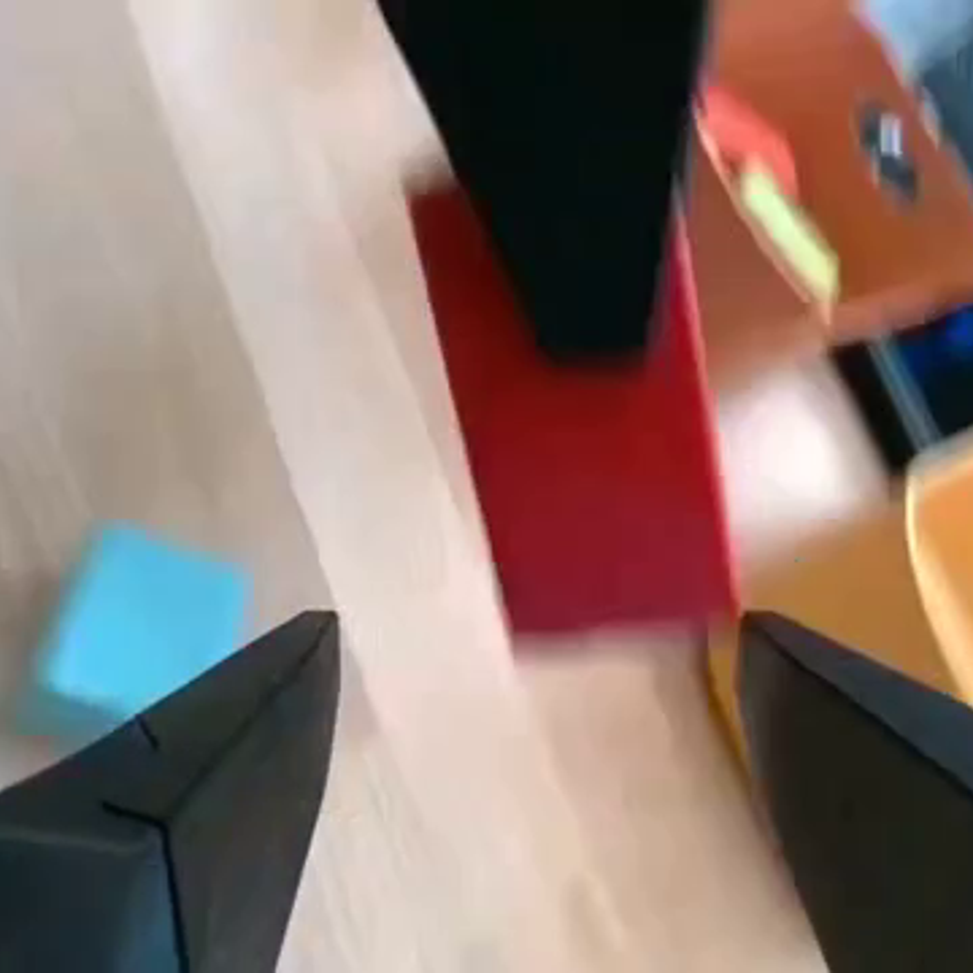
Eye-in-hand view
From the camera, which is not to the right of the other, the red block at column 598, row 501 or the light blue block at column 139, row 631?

The light blue block

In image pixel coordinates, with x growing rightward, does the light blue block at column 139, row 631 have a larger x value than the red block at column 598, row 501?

No

